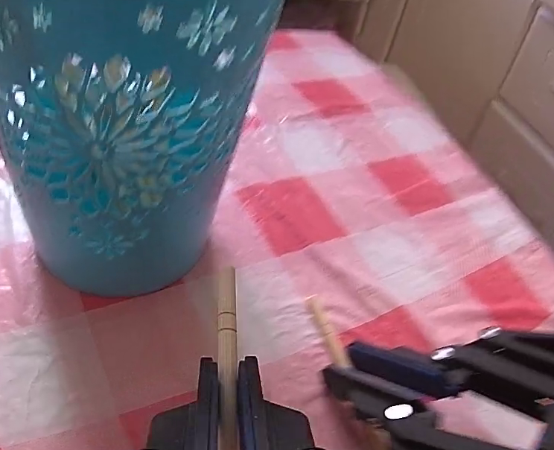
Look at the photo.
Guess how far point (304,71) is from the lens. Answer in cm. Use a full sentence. Judging by eye, point (304,71) is 43.1 centimetres from the camera.
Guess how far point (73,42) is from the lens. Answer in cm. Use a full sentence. Judging by eye, point (73,42) is 11.4 centimetres from the camera.
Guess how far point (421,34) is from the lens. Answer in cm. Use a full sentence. Judging by eye, point (421,34) is 101.3 centimetres from the camera.
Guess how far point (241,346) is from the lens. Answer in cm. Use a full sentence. Judging by eye, point (241,346) is 22.1 centimetres from the camera.
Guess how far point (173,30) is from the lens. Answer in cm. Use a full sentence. Judging by eye, point (173,30) is 12.1 centimetres from the camera.
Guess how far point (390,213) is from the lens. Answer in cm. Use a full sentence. Judging by eye, point (390,213) is 31.1 centimetres from the camera.
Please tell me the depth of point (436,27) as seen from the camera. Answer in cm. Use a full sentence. Point (436,27) has a depth from the camera of 96.5 centimetres.
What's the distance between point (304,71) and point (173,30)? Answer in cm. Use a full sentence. The estimated distance from point (173,30) to point (304,71) is 32.9 centimetres.
